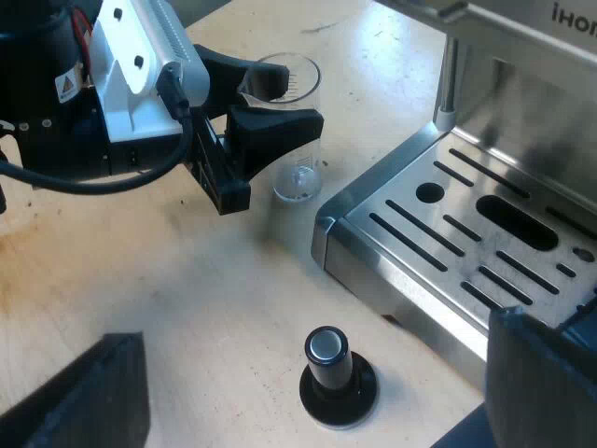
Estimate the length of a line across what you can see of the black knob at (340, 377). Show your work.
Physical size: about 4.8 cm
Edge pixels: (303, 373), (377, 382)
Size in pixels = sqrt((377 - 303)^2 + (382 - 373)^2) = 75 px
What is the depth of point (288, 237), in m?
0.46
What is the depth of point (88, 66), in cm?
32.7
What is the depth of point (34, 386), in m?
0.41
